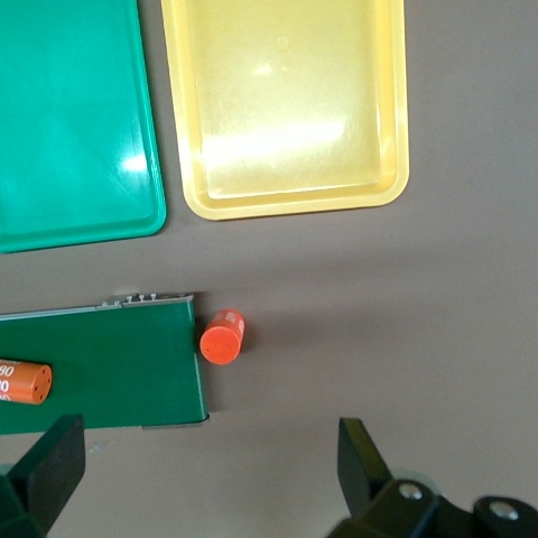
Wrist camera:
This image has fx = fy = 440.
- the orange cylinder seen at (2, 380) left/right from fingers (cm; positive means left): 26.7
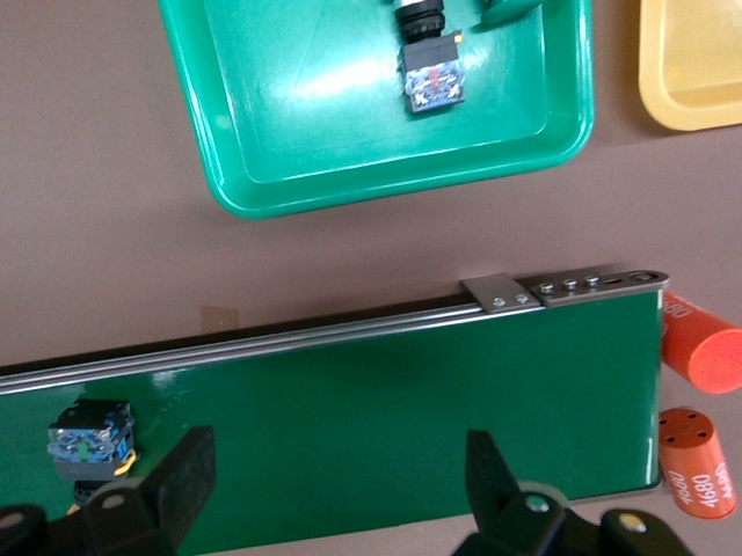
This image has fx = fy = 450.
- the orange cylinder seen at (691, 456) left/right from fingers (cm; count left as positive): -26.5
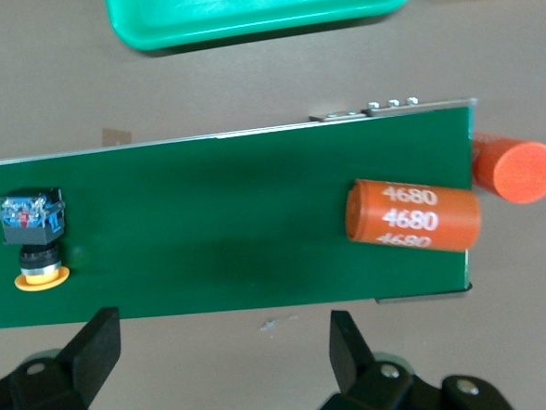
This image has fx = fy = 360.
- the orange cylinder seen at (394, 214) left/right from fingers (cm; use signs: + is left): -11.2
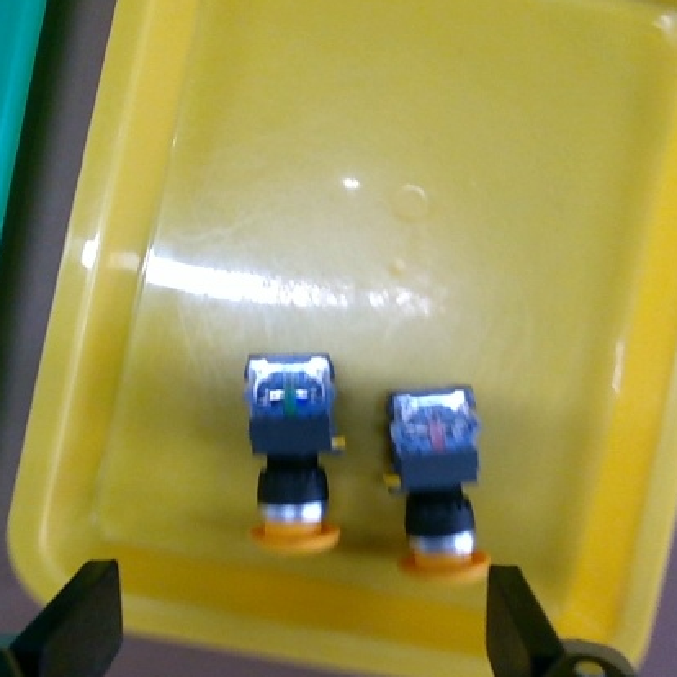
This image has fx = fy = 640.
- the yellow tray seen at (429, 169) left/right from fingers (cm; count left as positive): -4.7
